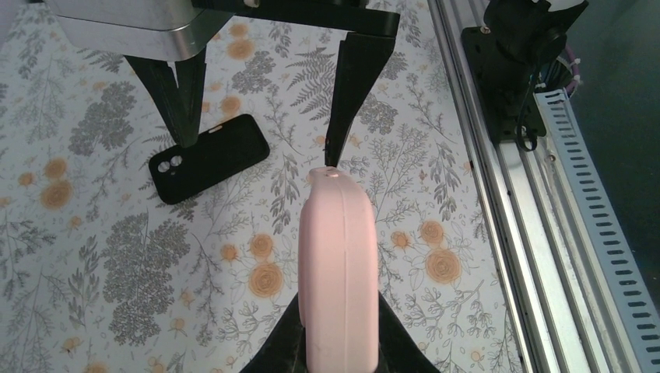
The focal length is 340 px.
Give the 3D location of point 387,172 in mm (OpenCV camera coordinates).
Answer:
(73, -17, 435)

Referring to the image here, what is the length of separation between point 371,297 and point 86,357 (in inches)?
17.09

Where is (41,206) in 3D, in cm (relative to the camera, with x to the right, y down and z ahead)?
(-37.6, 2.7, 43.3)

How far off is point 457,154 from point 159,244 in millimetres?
393

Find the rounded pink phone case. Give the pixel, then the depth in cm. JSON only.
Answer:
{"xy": [338, 256], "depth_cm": 6.6}

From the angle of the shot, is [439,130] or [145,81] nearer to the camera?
[145,81]

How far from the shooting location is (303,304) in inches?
2.79

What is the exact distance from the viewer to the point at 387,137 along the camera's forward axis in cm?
45.5

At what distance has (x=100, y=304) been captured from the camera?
38.2 centimetres

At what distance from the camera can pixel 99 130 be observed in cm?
47.6

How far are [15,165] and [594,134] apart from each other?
78.3 centimetres

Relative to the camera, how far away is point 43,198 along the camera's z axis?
1.435 ft

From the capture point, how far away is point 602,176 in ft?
1.371

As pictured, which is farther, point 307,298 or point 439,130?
point 439,130

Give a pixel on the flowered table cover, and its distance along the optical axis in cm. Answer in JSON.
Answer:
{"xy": [117, 256], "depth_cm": 40.3}

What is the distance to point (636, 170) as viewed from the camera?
16.49 inches

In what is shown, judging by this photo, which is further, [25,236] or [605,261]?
[25,236]

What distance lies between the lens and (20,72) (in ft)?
1.720

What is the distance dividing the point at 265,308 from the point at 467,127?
1.138 ft
